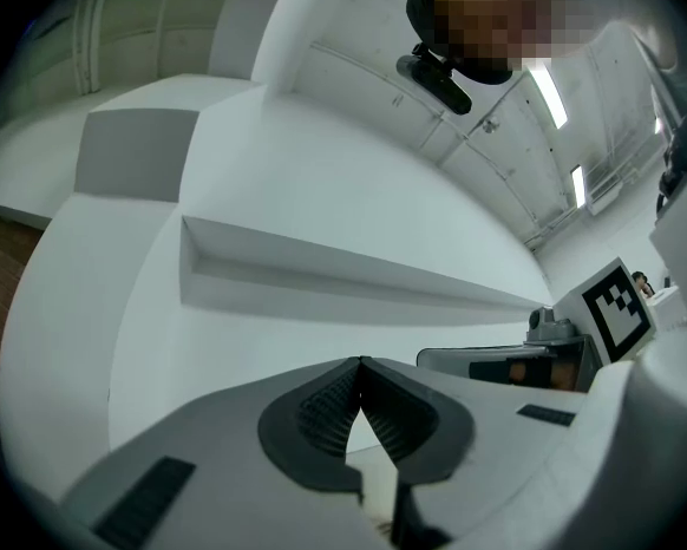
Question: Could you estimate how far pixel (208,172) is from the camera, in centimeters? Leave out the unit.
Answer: 35.3

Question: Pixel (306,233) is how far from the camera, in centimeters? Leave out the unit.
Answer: 41.2

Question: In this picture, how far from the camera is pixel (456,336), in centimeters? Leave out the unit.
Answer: 68.0

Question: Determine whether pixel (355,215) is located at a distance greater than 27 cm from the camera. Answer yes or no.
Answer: yes

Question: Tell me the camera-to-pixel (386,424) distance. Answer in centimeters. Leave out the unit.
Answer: 7.5

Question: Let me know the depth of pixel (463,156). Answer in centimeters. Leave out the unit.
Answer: 150.1

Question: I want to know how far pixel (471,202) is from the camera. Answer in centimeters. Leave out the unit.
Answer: 149.8

